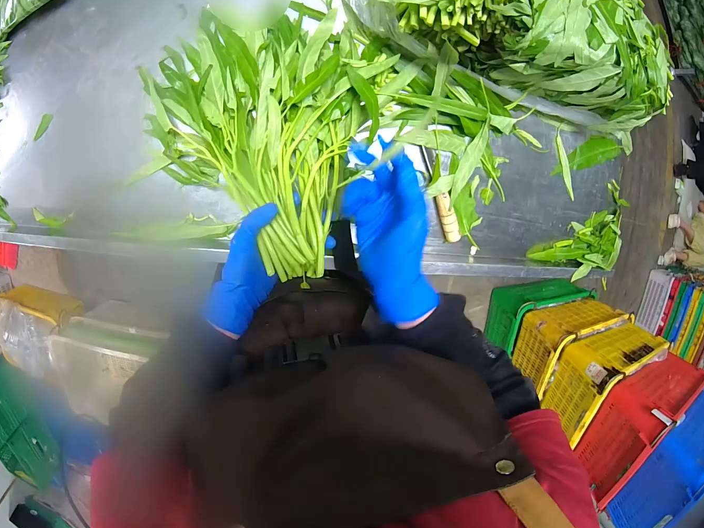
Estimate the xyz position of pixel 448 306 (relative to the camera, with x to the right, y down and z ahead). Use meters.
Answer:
(0.106, 0.047, 0.339)

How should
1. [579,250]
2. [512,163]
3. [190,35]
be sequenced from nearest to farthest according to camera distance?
[190,35] → [512,163] → [579,250]

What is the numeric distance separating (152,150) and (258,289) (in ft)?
0.916

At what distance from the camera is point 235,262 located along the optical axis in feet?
1.063

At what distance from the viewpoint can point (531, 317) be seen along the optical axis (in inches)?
46.33

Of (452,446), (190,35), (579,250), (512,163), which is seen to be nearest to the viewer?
(452,446)

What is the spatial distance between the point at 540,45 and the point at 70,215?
0.767m

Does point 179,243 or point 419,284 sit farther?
point 179,243

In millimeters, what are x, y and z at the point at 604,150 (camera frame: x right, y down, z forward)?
(579, -234, 522)

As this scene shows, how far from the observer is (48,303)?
3.215 ft

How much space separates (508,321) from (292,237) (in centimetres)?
130.0

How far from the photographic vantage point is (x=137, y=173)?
0.402 meters

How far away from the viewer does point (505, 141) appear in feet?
1.606

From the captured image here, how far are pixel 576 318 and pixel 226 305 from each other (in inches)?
53.30

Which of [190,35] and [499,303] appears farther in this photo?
[499,303]

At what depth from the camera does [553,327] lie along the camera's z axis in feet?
3.451

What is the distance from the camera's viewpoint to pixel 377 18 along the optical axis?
34.0 cm

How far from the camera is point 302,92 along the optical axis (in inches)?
14.12

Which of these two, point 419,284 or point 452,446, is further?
point 419,284

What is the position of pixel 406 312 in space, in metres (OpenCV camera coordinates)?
(0.053, 0.047, 0.307)

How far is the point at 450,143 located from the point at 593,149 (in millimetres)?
386

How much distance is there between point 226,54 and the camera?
14.38 inches

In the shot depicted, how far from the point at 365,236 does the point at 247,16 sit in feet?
1.255
